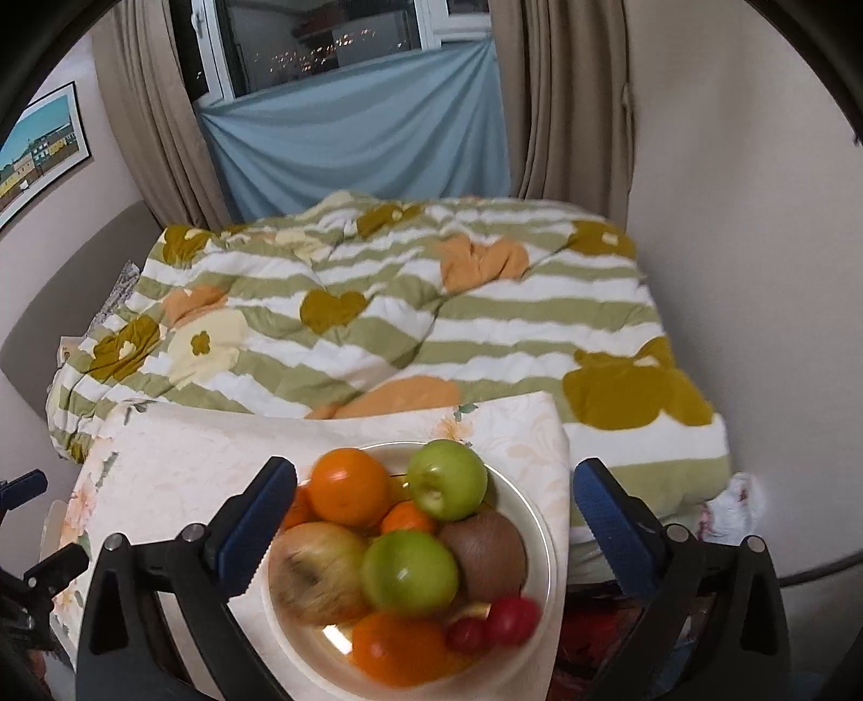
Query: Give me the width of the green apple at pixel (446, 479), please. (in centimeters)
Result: About 5 cm
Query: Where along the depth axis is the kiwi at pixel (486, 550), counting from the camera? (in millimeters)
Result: About 172 mm
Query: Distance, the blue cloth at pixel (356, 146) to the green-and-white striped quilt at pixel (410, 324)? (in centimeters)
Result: About 101 cm
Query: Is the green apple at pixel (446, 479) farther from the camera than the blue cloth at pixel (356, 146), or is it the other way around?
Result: The blue cloth
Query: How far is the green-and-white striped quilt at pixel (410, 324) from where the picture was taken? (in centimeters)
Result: About 62 cm
